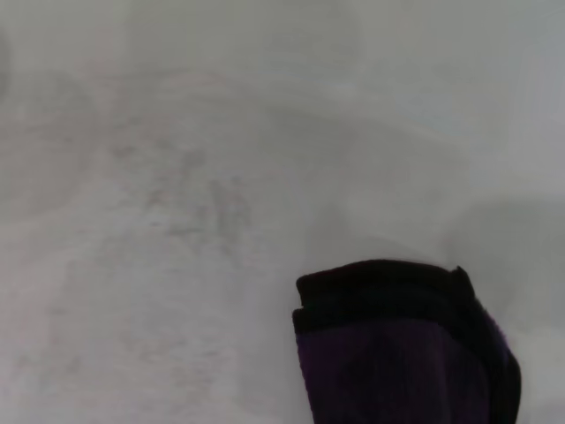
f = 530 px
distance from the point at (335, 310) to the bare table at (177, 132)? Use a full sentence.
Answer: As the crow flies, the point at (335, 310) to the bare table at (177, 132) is 105 mm.
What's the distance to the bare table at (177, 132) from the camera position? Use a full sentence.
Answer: From where the picture was taken, the bare table at (177, 132) is about 239 mm away.
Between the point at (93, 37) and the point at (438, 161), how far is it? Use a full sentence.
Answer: distance from the point at (438, 161) to the point at (93, 37) is roughly 166 mm
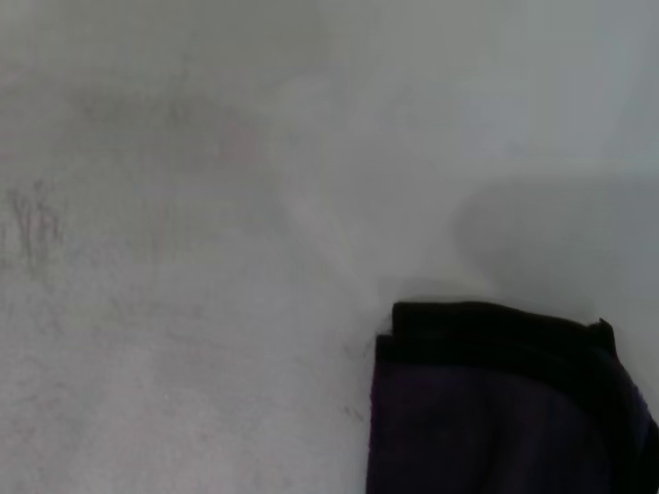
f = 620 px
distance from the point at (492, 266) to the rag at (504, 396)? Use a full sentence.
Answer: As the crow flies, the point at (492, 266) to the rag at (504, 396) is 51 mm.
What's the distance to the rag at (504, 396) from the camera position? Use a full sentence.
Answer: From where the picture was taken, the rag at (504, 396) is about 240 mm away.
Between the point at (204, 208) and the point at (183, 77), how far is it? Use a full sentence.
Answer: distance from the point at (183, 77) to the point at (204, 208) is roughly 52 mm
